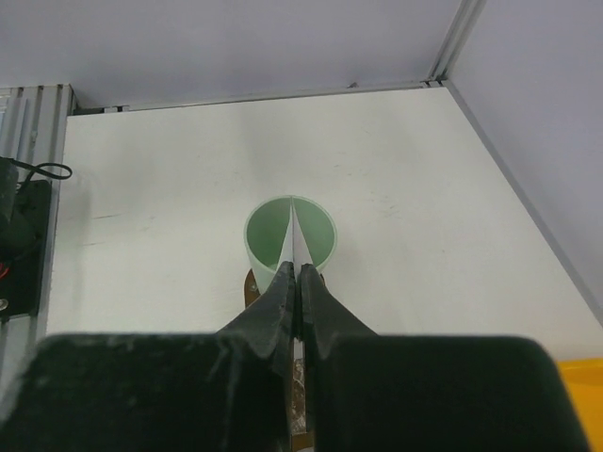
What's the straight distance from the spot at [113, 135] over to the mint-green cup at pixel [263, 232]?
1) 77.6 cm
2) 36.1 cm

2

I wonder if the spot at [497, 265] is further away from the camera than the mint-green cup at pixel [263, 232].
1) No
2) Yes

2

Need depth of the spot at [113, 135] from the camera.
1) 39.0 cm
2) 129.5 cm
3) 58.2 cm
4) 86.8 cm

3

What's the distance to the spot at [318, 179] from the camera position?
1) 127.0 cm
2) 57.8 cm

2

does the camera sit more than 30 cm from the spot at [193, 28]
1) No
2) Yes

2

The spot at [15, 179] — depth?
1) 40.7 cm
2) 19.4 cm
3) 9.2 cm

1

